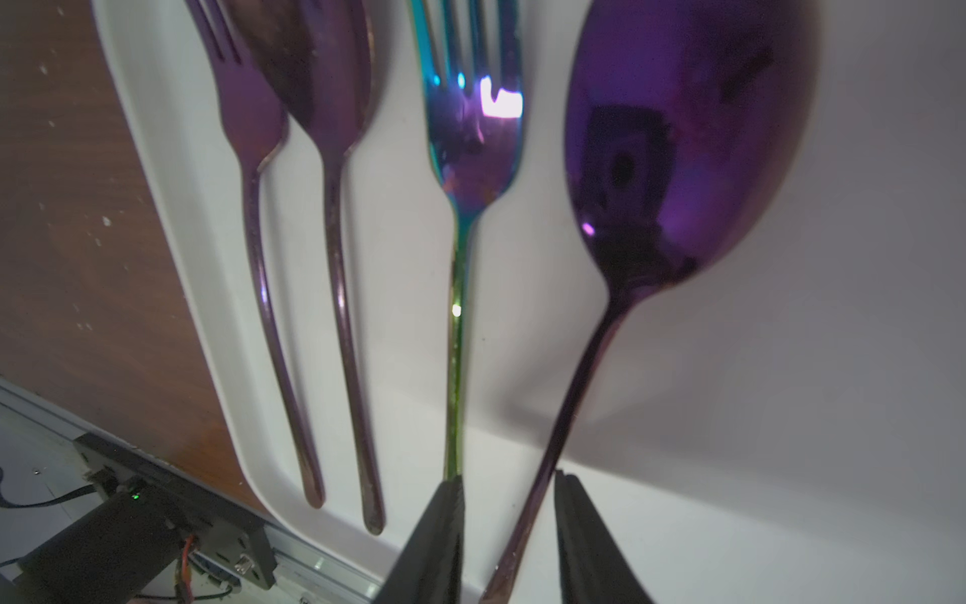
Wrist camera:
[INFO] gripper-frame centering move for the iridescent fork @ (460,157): Left: 0.8 centimetres, up: 8.1 centimetres.
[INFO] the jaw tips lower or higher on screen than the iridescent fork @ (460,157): Lower.
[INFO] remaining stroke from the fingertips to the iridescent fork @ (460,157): 1.9 centimetres.
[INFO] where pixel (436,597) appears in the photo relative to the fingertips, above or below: Below.
